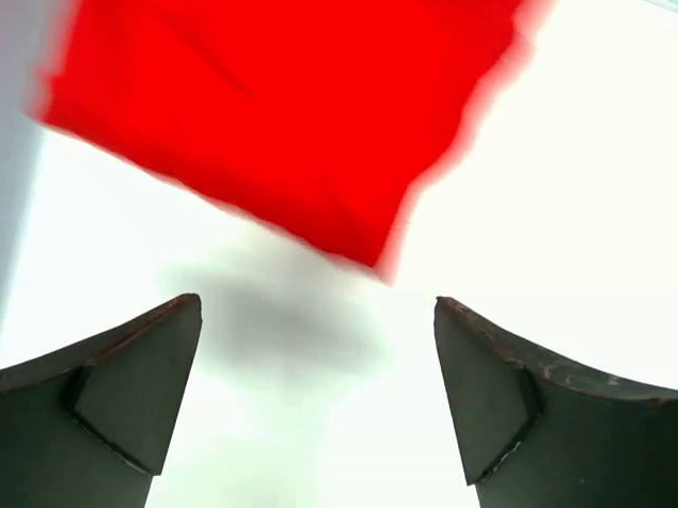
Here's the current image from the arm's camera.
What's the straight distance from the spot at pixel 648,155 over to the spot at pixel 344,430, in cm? 27.9
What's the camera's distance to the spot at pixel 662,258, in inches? 11.3
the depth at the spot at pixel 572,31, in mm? 273
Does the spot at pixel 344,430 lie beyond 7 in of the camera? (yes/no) yes
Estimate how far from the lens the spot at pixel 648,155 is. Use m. 0.281
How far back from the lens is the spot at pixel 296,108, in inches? 10.5
